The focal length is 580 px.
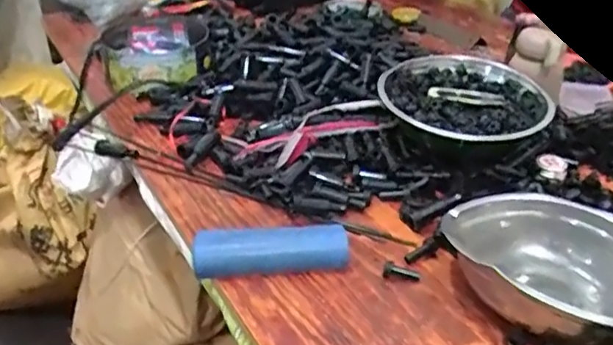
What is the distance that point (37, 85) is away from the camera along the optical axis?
7.641ft

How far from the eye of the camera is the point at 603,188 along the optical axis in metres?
0.724

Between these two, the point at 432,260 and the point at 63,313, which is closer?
the point at 432,260

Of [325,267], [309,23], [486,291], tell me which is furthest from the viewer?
[309,23]

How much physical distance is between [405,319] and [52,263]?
0.872 m

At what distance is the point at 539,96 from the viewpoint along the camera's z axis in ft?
2.632

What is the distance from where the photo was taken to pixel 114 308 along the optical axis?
1.048 m

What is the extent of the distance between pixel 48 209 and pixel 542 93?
94.7cm

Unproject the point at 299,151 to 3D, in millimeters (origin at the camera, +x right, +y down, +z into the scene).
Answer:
(-9, -28, 767)

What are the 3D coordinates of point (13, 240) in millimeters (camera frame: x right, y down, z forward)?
(-669, 155, 1331)

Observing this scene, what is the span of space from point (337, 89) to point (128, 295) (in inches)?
19.85

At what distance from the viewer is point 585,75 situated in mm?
1042

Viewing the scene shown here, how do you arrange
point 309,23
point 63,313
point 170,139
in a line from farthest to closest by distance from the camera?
point 63,313 > point 309,23 > point 170,139

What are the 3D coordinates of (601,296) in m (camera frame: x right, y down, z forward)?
(0.294, 0.124, 0.580)

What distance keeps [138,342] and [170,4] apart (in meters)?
0.803

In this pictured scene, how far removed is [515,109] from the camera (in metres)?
0.801

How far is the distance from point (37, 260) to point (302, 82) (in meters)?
0.702

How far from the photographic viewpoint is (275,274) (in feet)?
2.021

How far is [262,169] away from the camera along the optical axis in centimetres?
77.5

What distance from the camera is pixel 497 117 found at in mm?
795

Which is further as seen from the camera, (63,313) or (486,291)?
(63,313)

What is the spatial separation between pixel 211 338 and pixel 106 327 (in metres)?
0.234
